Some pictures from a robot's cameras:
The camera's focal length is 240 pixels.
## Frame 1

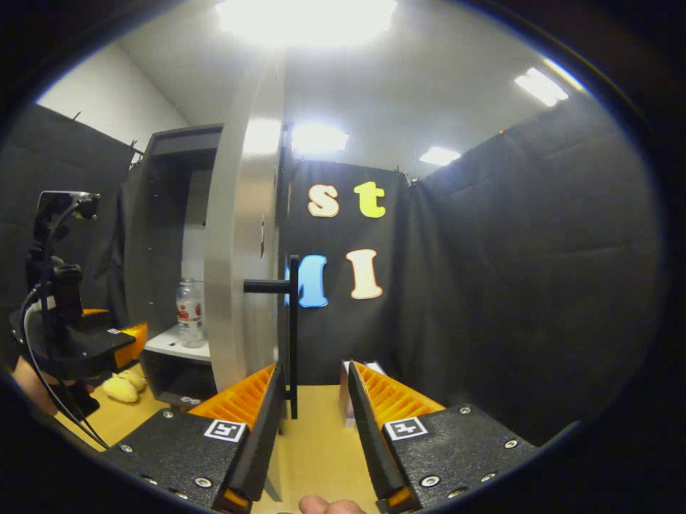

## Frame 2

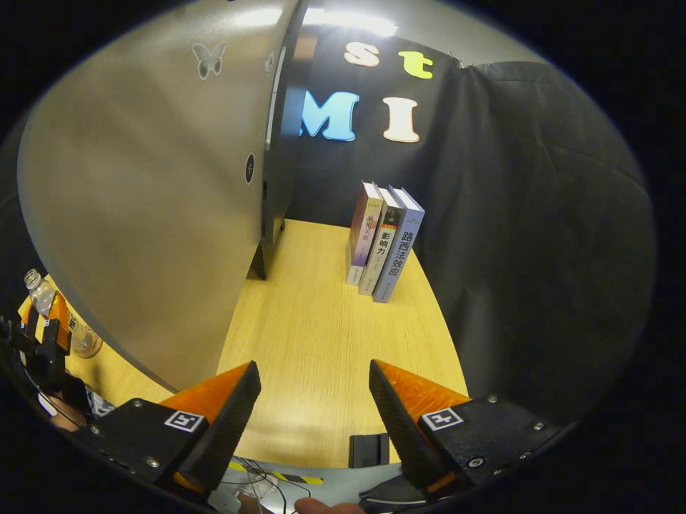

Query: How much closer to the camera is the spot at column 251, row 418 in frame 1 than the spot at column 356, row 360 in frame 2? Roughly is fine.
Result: 289mm
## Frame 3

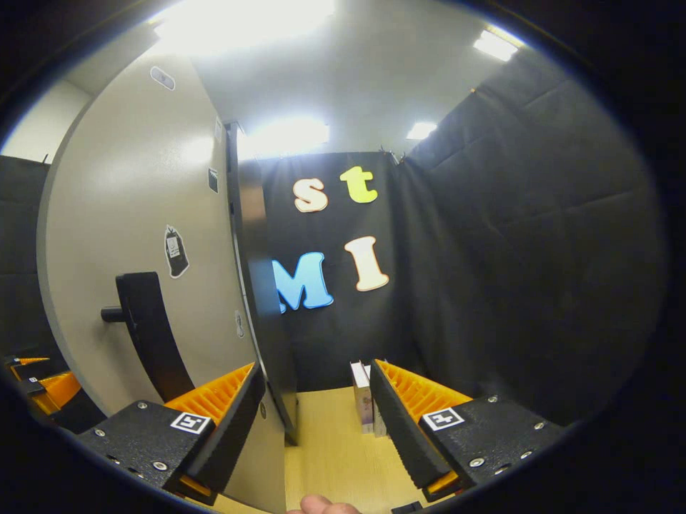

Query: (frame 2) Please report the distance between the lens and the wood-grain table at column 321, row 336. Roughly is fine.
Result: about 388mm
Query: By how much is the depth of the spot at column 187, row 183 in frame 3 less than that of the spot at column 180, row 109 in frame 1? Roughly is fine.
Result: 846mm
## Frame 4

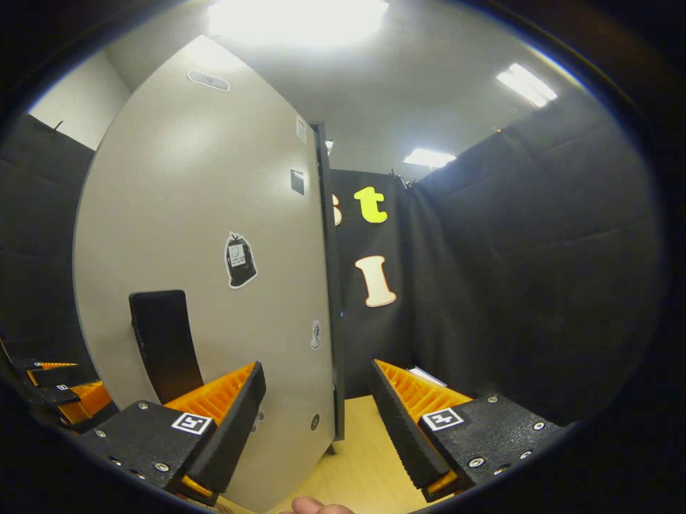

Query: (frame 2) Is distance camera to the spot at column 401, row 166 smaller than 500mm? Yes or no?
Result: no
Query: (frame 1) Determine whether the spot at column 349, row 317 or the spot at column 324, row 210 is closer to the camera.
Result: the spot at column 349, row 317
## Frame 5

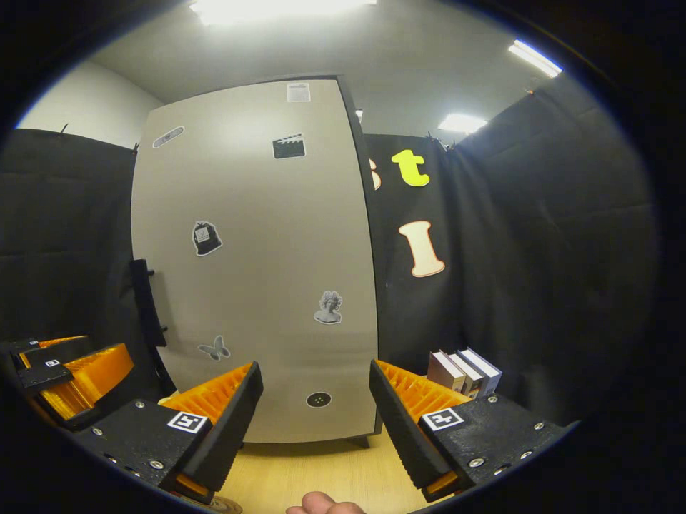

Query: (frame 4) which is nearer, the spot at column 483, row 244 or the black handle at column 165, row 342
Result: the black handle at column 165, row 342
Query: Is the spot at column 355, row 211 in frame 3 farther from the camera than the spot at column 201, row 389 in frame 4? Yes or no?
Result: yes
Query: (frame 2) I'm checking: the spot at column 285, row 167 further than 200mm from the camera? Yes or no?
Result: yes
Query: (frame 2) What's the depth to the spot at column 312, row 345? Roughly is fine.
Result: about 368mm
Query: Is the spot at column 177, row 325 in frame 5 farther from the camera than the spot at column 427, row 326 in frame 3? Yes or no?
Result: no
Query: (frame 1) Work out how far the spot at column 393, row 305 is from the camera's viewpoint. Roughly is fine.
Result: about 1127mm
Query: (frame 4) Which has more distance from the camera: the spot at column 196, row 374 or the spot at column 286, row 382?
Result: the spot at column 286, row 382
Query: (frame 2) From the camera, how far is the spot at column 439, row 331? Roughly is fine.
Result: about 448mm
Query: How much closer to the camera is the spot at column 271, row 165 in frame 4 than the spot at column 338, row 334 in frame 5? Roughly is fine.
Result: 88mm
